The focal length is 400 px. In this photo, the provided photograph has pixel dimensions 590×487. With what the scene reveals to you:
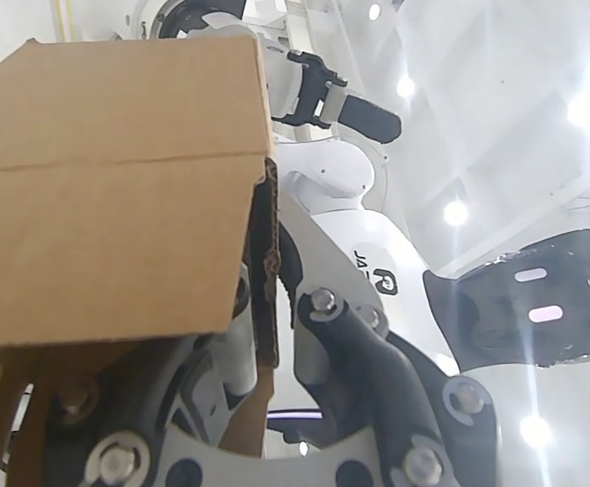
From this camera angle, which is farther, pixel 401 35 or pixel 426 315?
pixel 401 35

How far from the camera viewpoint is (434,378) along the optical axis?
0.08 metres

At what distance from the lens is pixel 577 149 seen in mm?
3653

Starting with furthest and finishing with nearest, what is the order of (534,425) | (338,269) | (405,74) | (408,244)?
1. (405,74)
2. (534,425)
3. (408,244)
4. (338,269)

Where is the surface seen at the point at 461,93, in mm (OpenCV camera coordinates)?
(1938, -1729, 4531)

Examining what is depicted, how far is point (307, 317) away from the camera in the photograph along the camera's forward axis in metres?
0.09

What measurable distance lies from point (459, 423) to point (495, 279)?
0.56m

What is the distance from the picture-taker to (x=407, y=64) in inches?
195.83

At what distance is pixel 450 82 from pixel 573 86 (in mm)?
1369

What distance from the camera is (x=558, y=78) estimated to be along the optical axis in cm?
366.6

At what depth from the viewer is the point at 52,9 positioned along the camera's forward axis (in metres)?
2.63

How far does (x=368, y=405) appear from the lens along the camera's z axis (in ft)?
0.24

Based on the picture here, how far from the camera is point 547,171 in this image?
3908mm

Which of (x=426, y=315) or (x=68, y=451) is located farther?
(x=426, y=315)

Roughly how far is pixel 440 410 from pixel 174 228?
0.06 metres

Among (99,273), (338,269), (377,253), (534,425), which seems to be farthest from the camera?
(534,425)

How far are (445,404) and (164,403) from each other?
0.05 m

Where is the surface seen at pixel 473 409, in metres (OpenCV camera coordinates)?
(0.031, 0.029, 0.073)

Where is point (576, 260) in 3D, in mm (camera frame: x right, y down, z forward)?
(356, 22, 518)

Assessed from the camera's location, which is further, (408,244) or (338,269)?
(408,244)

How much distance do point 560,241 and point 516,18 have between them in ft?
14.80

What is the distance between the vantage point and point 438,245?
486.4 centimetres

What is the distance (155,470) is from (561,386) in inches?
172.90
